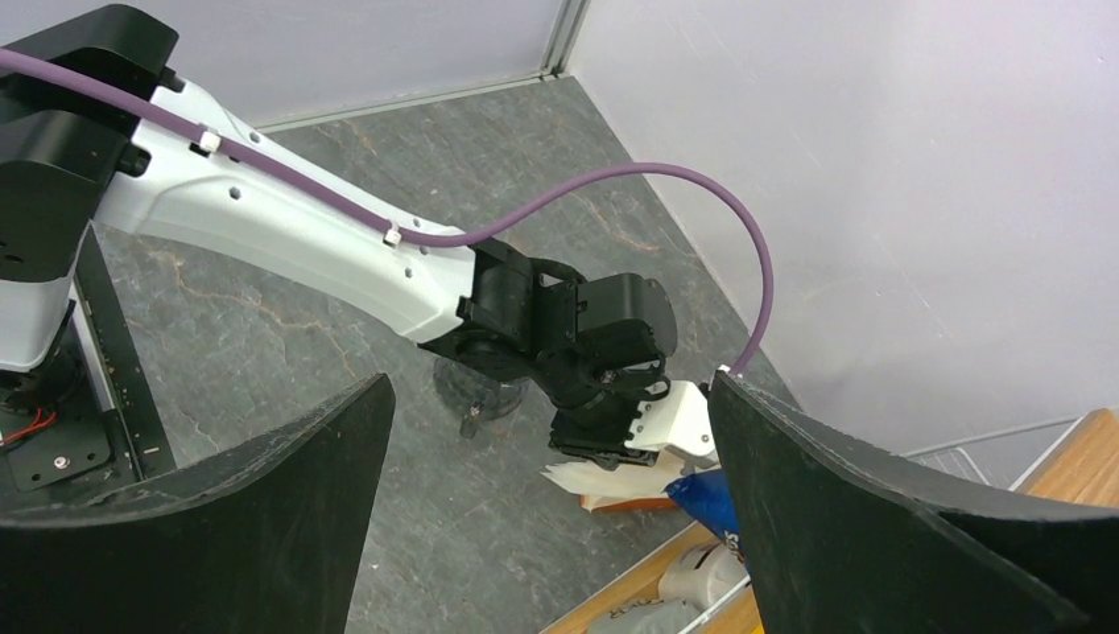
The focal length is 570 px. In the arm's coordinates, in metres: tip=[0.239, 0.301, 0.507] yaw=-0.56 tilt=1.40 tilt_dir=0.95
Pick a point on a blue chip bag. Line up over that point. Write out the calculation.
Blue chip bag: at (697, 492)
Spot straight below the gripper: (404, 566)
Error right in the picture: about 0.216 m
Error up in the picture: about 0.043 m
Picture right, in the arm's axes = (cos(yaw), sin(yaw)) = (cos(-0.56), sin(-0.56)) = (0.847, -0.531)
Picture up, in the arm's axes = (-sin(yaw), cos(yaw)) = (0.531, 0.847)
Move = error right * picture right + error up * picture up = 0.216 * (0.847, -0.531) + 0.043 * (0.531, 0.847) = (0.206, -0.078) m
Goal = tip + move = (0.239, 0.301) + (0.206, -0.078) = (0.445, 0.223) m
Length of the move = sqrt(0.206^2 + (-0.078)^2) = 0.220 m
Lined up before moving (within 0.02 m)? 0.220 >= 0.02, so no
